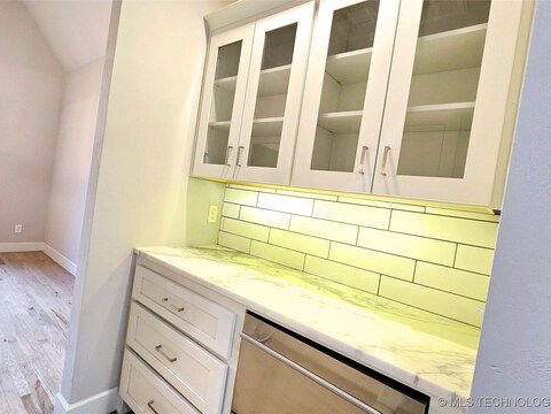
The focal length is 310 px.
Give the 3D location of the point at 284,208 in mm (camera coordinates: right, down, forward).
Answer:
(39, 9, 1720)

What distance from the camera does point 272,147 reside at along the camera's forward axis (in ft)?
4.72

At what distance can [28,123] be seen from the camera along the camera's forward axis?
161 inches

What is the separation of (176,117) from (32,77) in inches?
154

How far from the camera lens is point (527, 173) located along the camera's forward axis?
1.61 feet

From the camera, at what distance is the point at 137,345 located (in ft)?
4.85

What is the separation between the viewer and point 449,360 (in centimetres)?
86

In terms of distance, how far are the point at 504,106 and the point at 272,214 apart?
3.61 ft

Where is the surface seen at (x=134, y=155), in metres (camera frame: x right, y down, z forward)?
(-0.71, -0.26, 1.52)

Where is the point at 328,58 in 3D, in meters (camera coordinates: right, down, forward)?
(0.21, -0.60, 1.30)

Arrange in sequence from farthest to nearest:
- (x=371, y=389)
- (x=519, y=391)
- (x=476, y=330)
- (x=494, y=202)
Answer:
(x=476, y=330) → (x=494, y=202) → (x=371, y=389) → (x=519, y=391)

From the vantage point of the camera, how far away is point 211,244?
1.97 m

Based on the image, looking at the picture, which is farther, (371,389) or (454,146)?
(454,146)

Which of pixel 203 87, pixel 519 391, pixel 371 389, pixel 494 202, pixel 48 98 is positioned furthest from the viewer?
pixel 48 98

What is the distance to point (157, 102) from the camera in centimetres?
157

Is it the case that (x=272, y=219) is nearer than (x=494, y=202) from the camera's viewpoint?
No

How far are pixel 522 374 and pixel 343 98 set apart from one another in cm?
105

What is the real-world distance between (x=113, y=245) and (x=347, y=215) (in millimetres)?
1139

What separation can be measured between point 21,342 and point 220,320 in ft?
6.18

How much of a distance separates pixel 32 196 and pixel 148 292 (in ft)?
13.4

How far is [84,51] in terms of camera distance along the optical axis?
3.68 metres

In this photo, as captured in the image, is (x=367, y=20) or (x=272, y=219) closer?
(x=367, y=20)

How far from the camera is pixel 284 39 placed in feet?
4.77
